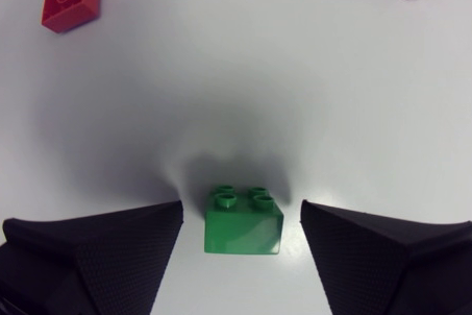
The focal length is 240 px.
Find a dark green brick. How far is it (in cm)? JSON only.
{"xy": [244, 222], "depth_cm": 8.9}
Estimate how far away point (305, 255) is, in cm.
12.7
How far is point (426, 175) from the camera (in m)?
0.133
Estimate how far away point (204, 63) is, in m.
0.115
